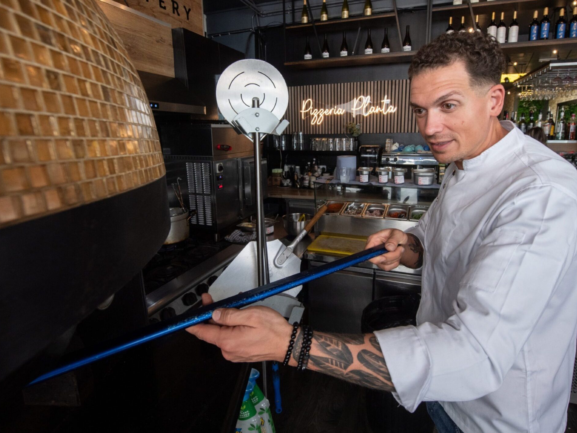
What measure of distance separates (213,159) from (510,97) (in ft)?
24.2

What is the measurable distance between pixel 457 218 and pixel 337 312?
184 centimetres

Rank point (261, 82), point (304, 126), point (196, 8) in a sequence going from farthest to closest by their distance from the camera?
point (304, 126) > point (196, 8) > point (261, 82)

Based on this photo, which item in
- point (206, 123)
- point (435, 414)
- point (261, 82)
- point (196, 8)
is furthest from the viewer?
point (206, 123)

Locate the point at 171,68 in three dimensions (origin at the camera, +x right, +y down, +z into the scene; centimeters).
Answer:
(-93, -118, 288)

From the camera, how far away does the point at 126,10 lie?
1852 mm

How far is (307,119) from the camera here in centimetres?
650

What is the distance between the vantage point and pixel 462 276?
4.09 feet

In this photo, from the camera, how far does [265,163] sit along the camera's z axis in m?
3.36

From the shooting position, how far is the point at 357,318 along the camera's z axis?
9.88 ft

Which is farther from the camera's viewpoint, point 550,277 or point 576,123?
point 576,123

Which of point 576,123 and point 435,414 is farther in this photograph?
point 576,123

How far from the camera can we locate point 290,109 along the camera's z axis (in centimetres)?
654

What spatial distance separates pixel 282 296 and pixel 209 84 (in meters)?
2.94

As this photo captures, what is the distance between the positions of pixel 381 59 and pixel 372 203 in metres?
3.29

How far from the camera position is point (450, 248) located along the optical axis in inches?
56.5

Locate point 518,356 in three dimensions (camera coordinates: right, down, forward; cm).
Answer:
(76, 47, 124)

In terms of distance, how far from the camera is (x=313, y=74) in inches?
251

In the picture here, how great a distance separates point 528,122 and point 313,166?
3806mm

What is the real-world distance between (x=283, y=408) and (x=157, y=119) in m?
2.70

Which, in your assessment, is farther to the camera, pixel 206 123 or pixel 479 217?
pixel 206 123

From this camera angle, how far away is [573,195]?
1.05 meters

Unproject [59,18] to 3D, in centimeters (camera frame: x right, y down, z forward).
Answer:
(-15, -13, 23)
